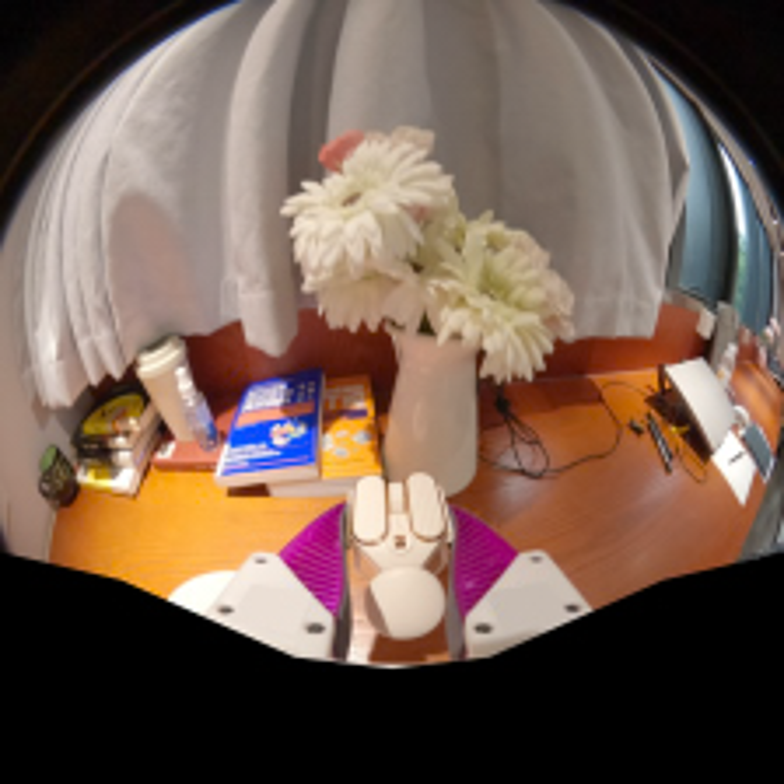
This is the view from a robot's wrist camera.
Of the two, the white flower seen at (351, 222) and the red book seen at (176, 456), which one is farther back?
the red book

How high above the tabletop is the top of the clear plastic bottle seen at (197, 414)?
approximately 156 mm

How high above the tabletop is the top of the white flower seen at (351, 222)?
approximately 369 mm

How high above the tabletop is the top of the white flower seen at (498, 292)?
approximately 306 mm

